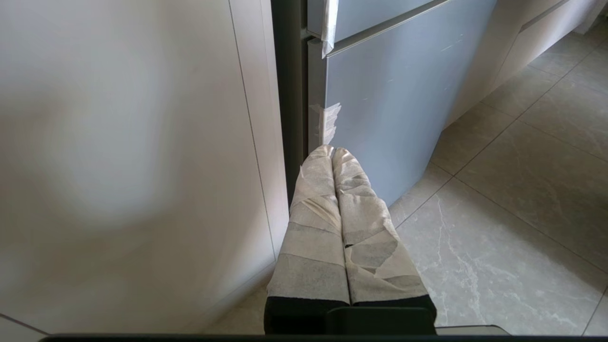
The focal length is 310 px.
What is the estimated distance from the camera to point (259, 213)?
0.775 metres

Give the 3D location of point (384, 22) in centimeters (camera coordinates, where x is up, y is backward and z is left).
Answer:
(27.1, -56.0, -14.5)

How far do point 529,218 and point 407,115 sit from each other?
2.715 ft

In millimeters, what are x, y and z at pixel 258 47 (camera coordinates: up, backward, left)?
(194, -485, 69)

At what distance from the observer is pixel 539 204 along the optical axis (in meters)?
1.285

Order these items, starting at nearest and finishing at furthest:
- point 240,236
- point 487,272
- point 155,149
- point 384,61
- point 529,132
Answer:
point 155,149
point 384,61
point 240,236
point 487,272
point 529,132

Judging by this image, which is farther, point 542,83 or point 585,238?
point 542,83

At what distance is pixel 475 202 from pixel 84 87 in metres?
1.362

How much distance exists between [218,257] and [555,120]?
1836mm

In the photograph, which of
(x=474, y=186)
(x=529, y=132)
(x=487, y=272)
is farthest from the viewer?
(x=529, y=132)

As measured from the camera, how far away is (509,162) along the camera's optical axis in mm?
1441

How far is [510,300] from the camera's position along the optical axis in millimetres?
1030

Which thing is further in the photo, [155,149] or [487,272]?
[487,272]

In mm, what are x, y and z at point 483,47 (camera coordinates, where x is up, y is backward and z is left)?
(467, -1156, -672)

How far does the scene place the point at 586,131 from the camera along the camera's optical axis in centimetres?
158.4

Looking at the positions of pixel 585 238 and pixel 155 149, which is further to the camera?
pixel 585 238

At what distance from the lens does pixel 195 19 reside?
39.3 cm

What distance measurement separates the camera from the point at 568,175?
54.75 inches

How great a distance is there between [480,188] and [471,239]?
0.278m

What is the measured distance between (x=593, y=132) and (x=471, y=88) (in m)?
0.798

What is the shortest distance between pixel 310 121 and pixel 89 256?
445 millimetres

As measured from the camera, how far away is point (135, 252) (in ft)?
1.866

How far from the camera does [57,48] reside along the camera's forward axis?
31.8 cm
